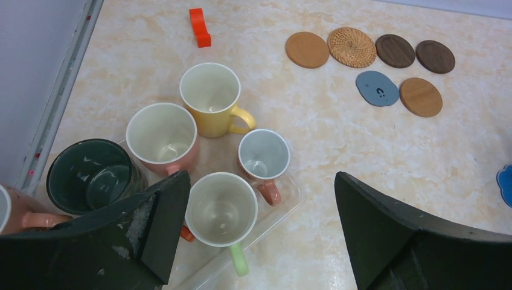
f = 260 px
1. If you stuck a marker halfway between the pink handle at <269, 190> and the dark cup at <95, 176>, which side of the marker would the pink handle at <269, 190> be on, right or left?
right
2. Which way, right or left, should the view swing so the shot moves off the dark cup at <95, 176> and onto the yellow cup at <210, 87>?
right
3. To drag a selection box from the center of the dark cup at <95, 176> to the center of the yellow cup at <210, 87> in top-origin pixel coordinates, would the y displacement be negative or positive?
negative
